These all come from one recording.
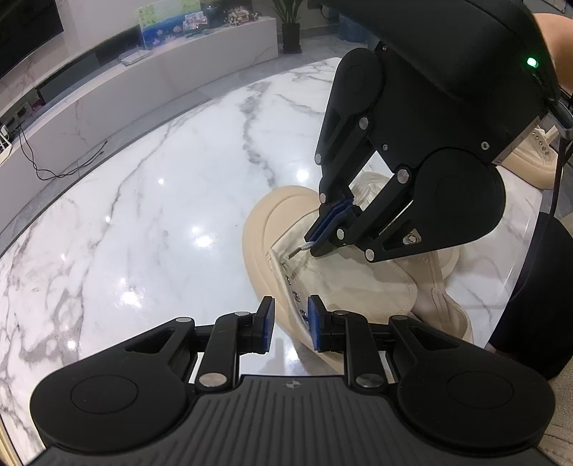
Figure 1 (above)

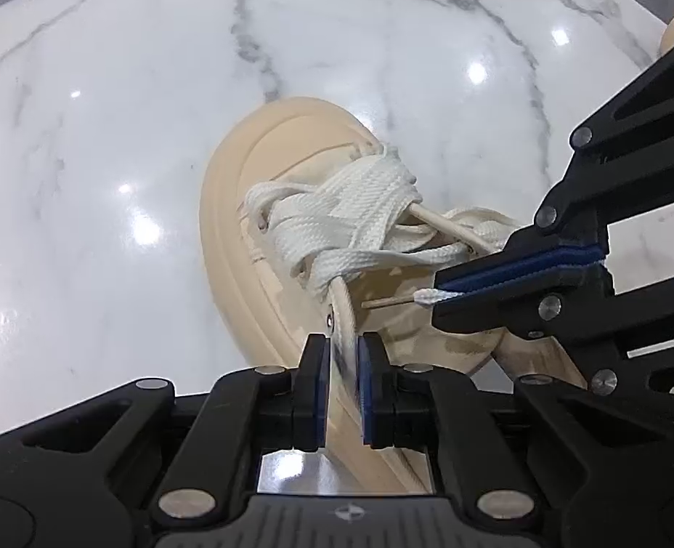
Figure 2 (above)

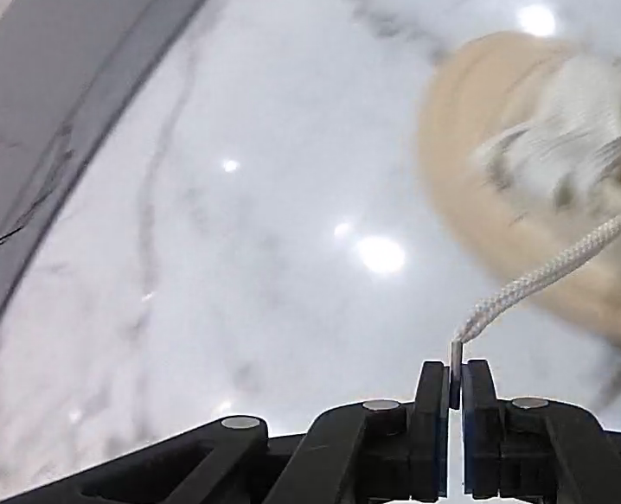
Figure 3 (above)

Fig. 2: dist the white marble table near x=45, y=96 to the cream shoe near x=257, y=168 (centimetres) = 21.2
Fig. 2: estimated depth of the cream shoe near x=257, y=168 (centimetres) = 23.9
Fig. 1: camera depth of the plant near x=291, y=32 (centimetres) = 142.5
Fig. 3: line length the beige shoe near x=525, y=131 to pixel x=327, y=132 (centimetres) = 18.4
